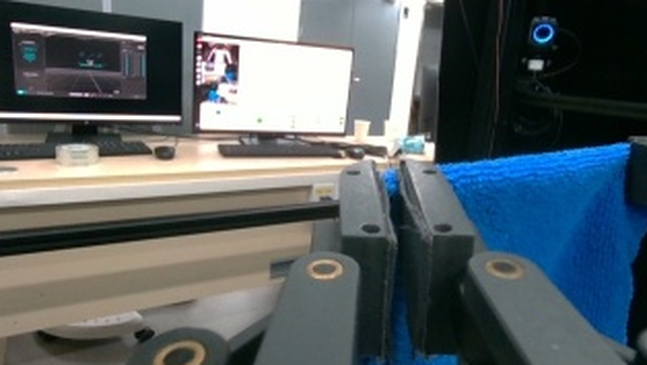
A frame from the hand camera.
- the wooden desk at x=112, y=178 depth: 1.19 m
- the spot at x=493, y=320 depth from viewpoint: 0.06 m
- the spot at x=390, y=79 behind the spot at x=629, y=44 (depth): 4.20 m
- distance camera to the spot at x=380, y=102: 5.34 m
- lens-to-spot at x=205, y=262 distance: 1.42 m
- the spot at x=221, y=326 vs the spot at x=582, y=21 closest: the spot at x=582, y=21
